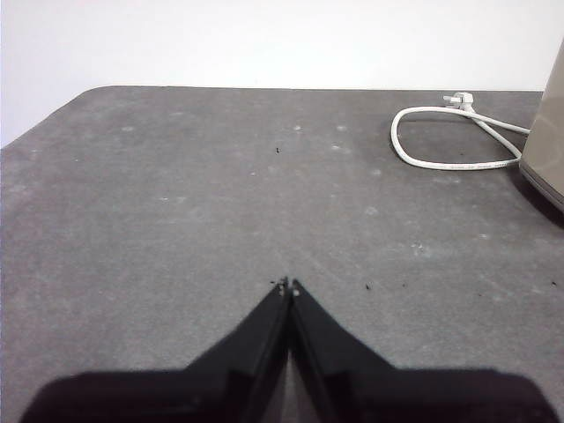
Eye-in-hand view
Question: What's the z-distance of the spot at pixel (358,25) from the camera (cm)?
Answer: ~69.1 centimetres

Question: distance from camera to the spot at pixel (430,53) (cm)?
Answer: ~72.1 centimetres

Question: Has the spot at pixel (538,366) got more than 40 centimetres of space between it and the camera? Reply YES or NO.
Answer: NO

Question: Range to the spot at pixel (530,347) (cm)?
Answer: ~26.0 centimetres

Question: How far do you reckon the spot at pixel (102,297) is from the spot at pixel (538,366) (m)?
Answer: ~0.293 metres

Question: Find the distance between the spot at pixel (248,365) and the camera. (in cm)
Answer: ~8.0 centimetres

